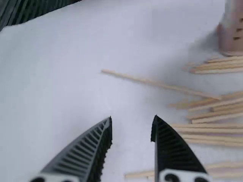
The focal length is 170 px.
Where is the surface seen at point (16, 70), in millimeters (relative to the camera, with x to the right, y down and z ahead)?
(-212, -39, 365)

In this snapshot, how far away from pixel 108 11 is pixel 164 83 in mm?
190

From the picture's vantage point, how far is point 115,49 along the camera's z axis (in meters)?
0.285

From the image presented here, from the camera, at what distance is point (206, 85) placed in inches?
8.48

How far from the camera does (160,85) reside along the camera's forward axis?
23.6 centimetres

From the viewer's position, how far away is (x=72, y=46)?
0.327 metres

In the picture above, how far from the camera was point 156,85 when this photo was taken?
0.779 ft

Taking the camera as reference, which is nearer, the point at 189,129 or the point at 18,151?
the point at 189,129

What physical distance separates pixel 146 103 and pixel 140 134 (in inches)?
1.58

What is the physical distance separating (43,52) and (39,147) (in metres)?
0.191

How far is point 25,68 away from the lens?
355 millimetres

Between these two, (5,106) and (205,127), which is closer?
(205,127)

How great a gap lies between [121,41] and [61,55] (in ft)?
0.399

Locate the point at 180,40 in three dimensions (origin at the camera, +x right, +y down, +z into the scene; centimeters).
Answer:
(9.1, -7.0, 25.0)

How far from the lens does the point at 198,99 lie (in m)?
0.213

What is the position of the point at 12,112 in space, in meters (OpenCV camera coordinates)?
(-0.190, 0.043, 0.315)

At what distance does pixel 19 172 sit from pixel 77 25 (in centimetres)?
28.0

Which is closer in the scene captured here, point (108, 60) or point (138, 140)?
point (138, 140)

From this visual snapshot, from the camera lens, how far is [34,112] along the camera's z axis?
0.965 ft

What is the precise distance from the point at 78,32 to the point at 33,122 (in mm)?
185

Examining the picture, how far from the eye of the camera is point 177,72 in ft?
0.769

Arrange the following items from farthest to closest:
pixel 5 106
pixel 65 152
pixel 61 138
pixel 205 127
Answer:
pixel 5 106 → pixel 61 138 → pixel 205 127 → pixel 65 152

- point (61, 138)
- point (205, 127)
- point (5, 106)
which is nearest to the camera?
point (205, 127)
